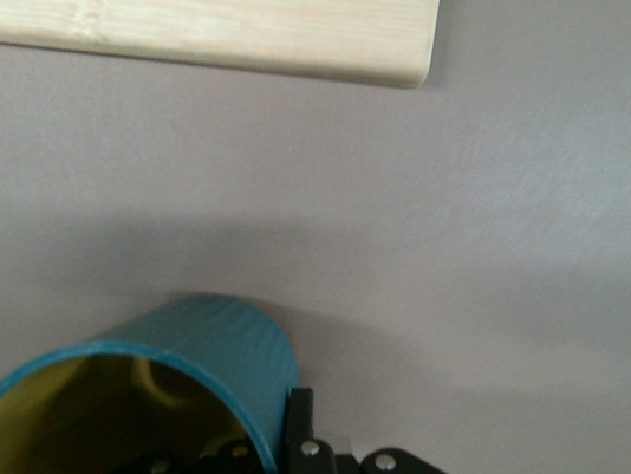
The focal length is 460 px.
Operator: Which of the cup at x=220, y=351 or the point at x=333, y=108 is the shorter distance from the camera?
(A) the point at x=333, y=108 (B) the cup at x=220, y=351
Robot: B
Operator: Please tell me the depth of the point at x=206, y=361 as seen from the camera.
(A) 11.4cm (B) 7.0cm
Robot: A
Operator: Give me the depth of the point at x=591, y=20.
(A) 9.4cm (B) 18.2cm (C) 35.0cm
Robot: B
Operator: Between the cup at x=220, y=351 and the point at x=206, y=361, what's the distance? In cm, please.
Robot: 1.4cm
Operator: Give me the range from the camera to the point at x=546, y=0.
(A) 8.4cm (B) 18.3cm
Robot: B
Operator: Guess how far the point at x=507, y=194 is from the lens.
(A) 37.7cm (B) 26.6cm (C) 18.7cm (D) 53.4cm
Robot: C
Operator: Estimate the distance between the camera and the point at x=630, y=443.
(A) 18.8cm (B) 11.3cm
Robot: A
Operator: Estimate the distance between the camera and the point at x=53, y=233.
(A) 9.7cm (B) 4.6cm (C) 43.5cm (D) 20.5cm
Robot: D
